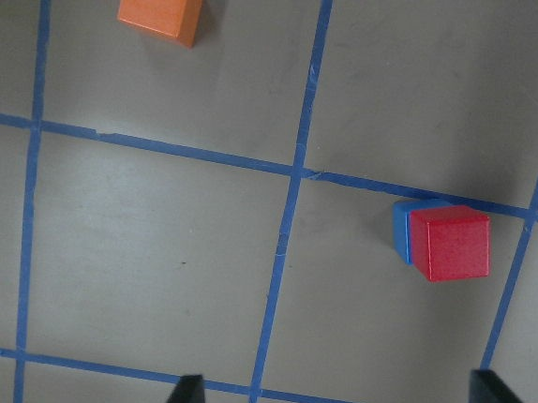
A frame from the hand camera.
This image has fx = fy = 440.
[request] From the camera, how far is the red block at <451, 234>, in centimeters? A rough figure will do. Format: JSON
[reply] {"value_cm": 34}
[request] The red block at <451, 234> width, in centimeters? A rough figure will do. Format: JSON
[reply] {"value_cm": 6}
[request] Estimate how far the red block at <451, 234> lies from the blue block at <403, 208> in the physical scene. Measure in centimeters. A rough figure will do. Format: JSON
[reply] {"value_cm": 7}
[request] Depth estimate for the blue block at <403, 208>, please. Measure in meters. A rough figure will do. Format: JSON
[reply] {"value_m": 0.40}
